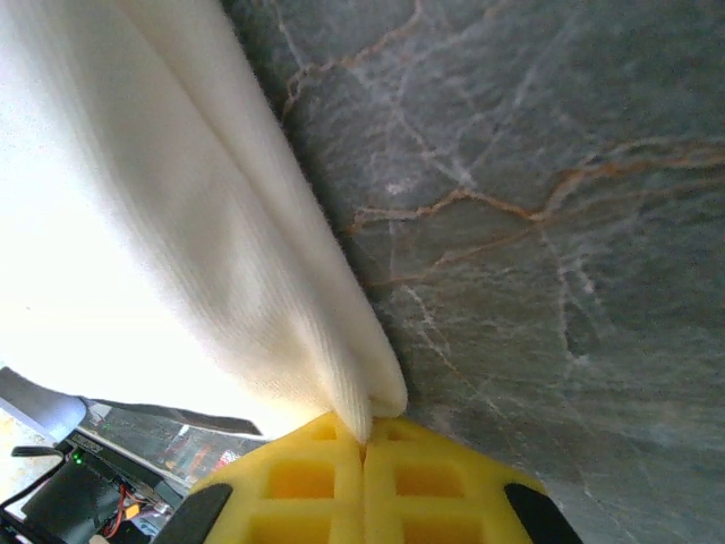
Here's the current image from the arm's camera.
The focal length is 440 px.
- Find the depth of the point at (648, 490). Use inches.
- approximately 2.8 inches
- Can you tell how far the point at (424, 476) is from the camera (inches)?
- approximately 2.8 inches
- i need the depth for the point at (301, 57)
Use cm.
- approximately 5.0 centimeters
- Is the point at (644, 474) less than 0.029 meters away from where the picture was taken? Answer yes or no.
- no
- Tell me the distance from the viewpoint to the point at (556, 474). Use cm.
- approximately 8.1 centimeters
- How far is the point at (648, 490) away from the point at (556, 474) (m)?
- approximately 0.015 meters
